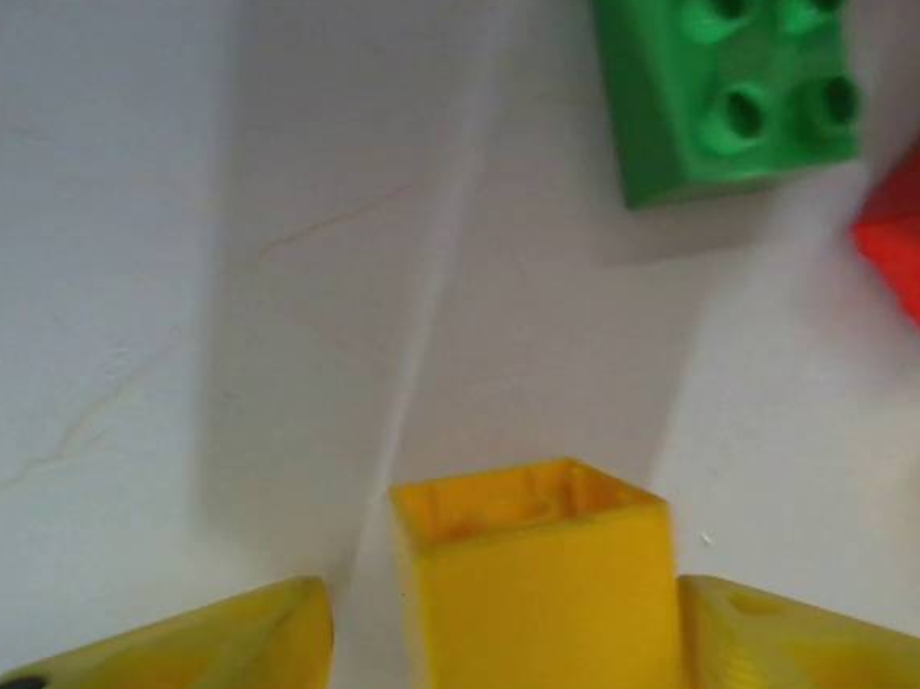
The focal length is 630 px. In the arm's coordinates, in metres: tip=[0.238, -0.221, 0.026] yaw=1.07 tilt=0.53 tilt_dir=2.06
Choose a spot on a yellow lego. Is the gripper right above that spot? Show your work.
Yellow lego: at (536, 664)
Spot straight below the gripper: (499, 608)
Offset right in the image ≈ -0.002 m
Offset up in the image ≈ 0.002 m
Image right, in the arm's axes = (cos(yaw), sin(yaw)) = (cos(1.07), sin(1.07)) = (0.480, 0.877)
Image up, in the arm's axes = (-sin(yaw), cos(yaw)) = (-0.877, 0.480)
Move = offset right × image right + offset up × image up = -0.002 × (0.480, 0.877) + 0.002 × (-0.877, 0.480) = (-0.003, -0.001) m
Target = tip + move = (0.238, -0.221) + (-0.003, -0.001) = (0.235, -0.222) m
Distance to move = √((-0.003)² + (-0.001)²) = 0.003 m
Lined up (within 0.02 m)? 0.003 < 0.02, so yes
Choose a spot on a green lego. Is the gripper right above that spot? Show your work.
Green lego: at (735, 90)
Spot straight below the gripper: (499, 608)
Offset right in the image ≈ 0.031 m
Offset up in the image ≈ 0.074 m
Image right, in the arm's axes = (cos(yaw), sin(yaw)) = (cos(1.07), sin(1.07)) = (0.480, 0.877)
Image up, in the arm's axes = (-sin(yaw), cos(yaw)) = (-0.877, 0.480)
Move = offset right × image right + offset up × image up = 0.031 × (0.480, 0.877) + 0.074 × (-0.877, 0.480) = (-0.050, 0.063) m
Target = tip + move = (0.238, -0.221) + (-0.050, 0.063) = (0.188, -0.158) m
Distance to move = √((-0.050)² + 0.063²) = 0.080 m
Lined up (within 0.02 m)? 0.080 ≥ 0.02, so no
